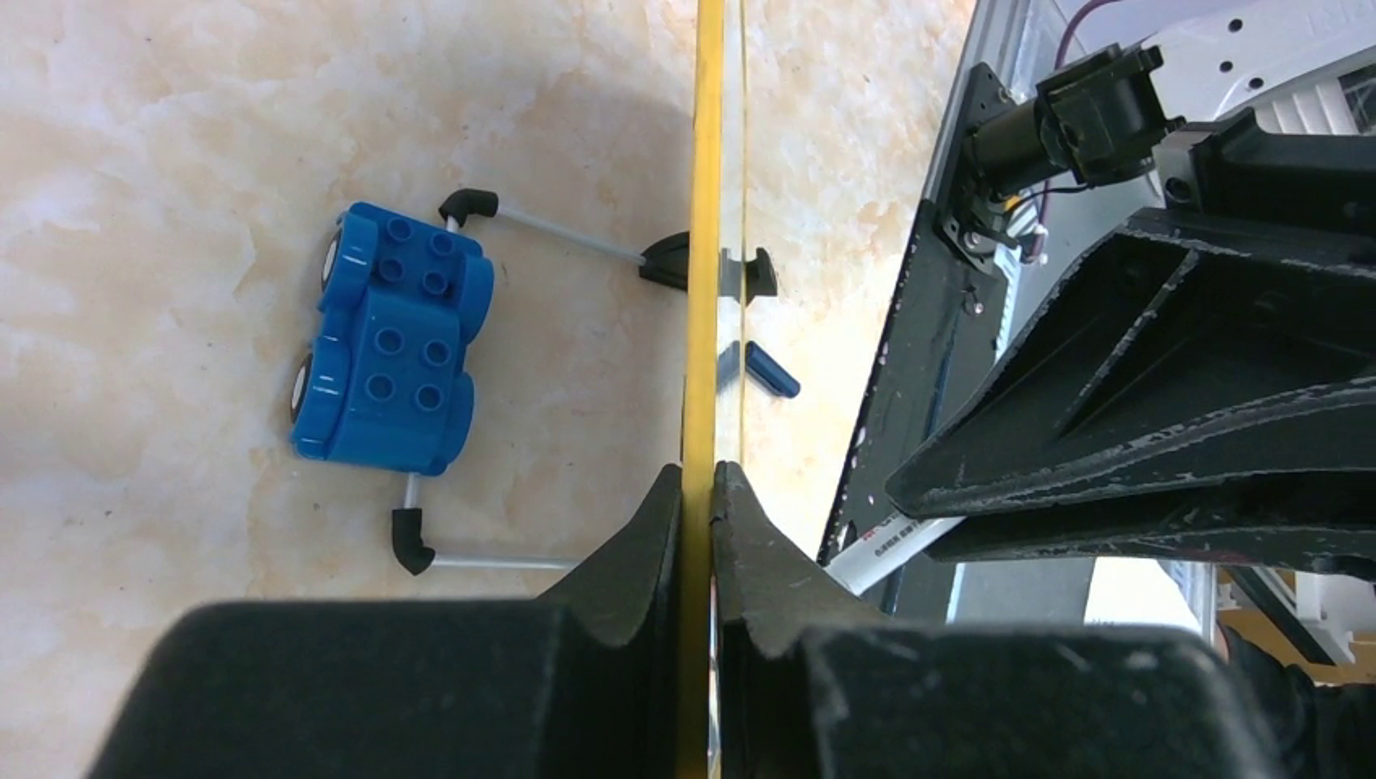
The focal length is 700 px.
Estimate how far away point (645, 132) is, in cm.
36.9
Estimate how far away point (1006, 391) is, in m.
0.161
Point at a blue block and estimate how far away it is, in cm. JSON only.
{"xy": [385, 385], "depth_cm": 23.3}
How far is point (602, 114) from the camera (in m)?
0.353
